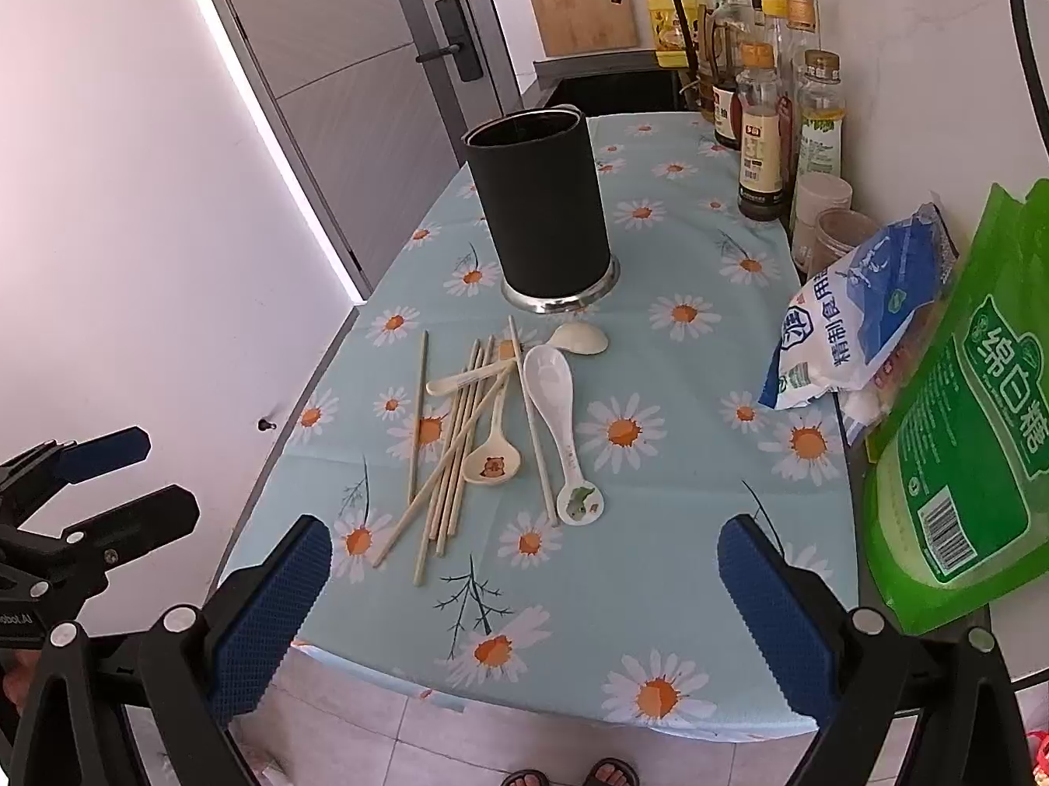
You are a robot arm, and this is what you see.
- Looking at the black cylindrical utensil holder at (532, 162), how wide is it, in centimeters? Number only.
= 10.0
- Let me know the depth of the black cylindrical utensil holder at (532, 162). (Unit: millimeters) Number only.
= 339
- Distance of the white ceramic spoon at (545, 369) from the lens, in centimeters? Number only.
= 36.9
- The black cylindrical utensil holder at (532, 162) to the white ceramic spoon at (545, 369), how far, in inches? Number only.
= 6.4
